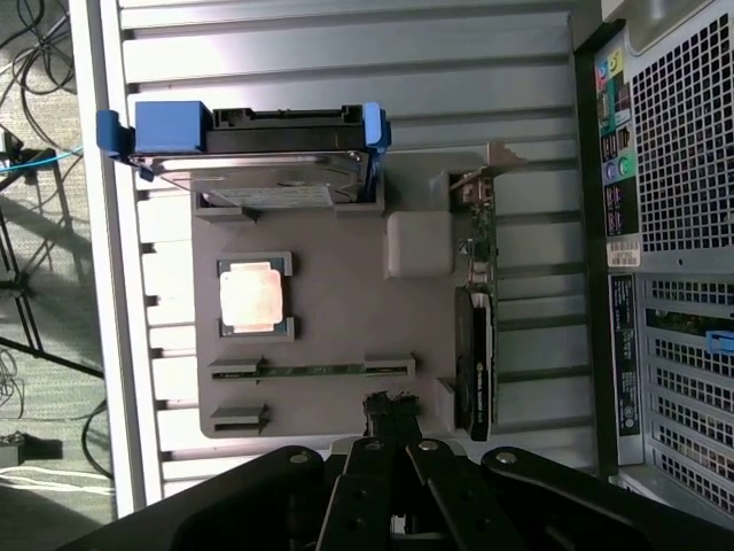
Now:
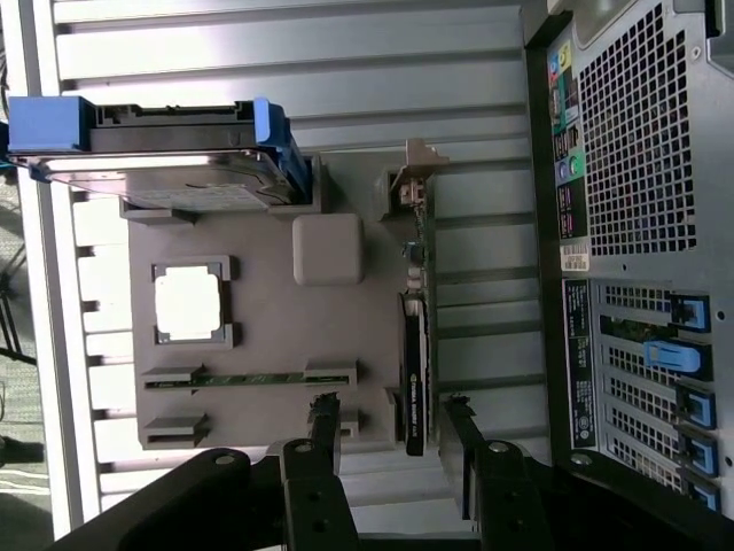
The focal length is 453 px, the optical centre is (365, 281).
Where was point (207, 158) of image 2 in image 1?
[313, 159]
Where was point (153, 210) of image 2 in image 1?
[224, 208]
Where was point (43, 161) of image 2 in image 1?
[157, 161]
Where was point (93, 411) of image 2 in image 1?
[156, 401]
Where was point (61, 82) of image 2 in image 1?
[126, 85]
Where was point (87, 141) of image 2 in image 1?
[204, 143]
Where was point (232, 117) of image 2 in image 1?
[339, 120]
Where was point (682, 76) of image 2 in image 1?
out of view
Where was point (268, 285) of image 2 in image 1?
[327, 280]
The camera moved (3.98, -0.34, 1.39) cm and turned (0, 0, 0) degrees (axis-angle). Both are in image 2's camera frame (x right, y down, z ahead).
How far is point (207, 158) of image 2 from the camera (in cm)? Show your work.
Match in image 1: (313, 159)
Lens distortion: small
Corrected for the turn = (313, 159) rotated by (0, 0, 0) degrees = (313, 159)
Parallax in x = 313 - 207 = 106 px
Pixels from centre = 313 - 365 = -52 px
Depth = (focal length * move right - pixels from centre * move ahead) / parallax = (453 * 3.98 - (-52) * 1.39) / 106 = (1802.94 - (-72.28)) / 106 = 1875.22 / 106 = 17.7 cm
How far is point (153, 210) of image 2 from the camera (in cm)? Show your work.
Match in image 1: (224, 208)
Lens distortion: small
Corrected for the turn = (224, 208) rotated by (0, 0, 0) degrees = (224, 208)
Parallax in x = 224 - 153 = 71 px
Pixels from centre = 224 - 365 = -141 px
Depth = (focal length * move right - pixels from centre * move ahead) / parallax = (453 * 3.98 - (-141) * 1.39) / 71 = (1802.94 - (-195.99)) / 71 = 1998.93 / 71 = 28.2 cm
